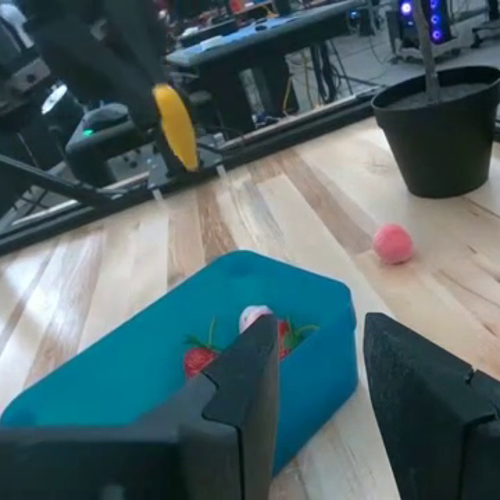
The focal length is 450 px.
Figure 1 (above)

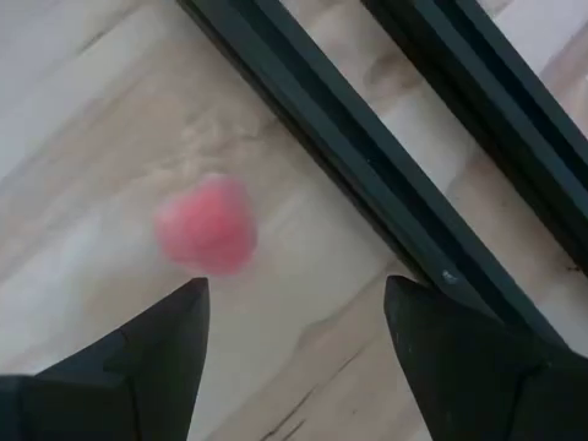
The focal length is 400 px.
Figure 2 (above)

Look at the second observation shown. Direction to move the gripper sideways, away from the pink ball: right.
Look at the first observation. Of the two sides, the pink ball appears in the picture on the right.
